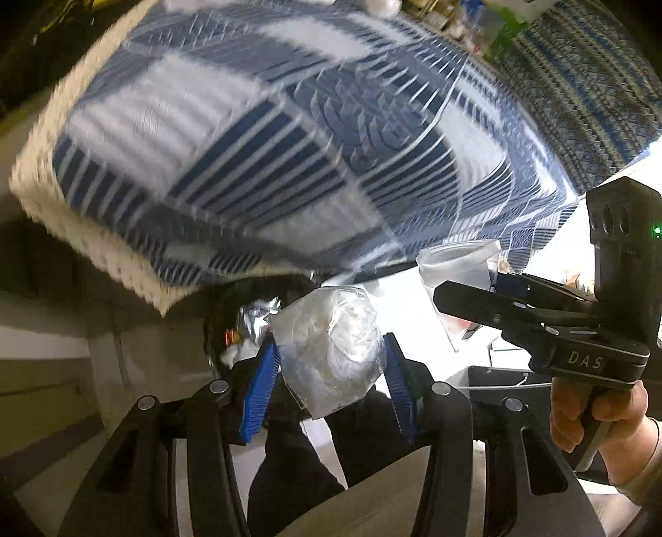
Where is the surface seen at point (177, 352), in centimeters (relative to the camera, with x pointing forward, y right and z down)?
(74.1, -53.5, 26.7)

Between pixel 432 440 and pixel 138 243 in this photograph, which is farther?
pixel 138 243

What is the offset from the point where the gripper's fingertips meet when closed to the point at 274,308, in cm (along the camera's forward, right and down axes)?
(32.7, -10.4, 2.5)

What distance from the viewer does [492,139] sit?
0.586 ft

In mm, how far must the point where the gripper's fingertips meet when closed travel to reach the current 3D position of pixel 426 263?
70

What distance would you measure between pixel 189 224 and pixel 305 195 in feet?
0.229

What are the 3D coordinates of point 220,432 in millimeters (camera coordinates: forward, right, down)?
(55, -30, 42)

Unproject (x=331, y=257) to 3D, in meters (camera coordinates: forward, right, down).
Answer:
(0.262, -0.001, -0.019)

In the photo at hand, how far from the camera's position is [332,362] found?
95 mm

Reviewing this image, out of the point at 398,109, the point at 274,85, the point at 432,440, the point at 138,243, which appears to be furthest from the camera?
the point at 138,243

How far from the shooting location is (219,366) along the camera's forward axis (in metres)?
0.359

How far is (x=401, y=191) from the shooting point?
6.46 inches

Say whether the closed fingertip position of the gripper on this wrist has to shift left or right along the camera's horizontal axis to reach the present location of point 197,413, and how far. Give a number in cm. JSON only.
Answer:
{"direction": "left", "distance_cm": 3.9}

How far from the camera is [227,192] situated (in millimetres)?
114

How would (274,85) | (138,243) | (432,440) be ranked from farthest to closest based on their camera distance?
(138,243) → (274,85) → (432,440)

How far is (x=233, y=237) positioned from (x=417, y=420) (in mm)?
153

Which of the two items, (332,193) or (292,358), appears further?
(332,193)

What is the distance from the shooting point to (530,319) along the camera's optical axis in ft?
0.305

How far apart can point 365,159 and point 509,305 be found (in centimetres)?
10.7

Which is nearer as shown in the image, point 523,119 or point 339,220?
point 339,220

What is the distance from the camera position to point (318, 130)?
106 mm

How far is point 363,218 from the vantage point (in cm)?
18.6

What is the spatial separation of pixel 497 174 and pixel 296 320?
21.1 centimetres

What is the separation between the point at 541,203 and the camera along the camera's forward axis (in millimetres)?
290

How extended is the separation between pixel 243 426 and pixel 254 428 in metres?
0.011

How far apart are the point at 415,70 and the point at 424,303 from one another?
1.167 m

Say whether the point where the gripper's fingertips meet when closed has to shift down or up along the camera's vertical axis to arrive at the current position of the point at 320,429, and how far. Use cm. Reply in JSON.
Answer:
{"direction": "down", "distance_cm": 54.0}
